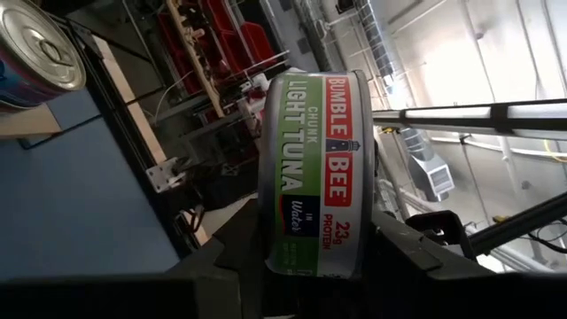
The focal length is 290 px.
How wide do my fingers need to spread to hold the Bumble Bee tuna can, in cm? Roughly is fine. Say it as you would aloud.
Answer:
three centimetres
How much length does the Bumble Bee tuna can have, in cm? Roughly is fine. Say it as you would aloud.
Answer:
seven centimetres
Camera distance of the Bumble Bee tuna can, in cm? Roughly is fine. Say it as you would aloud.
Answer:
eight centimetres
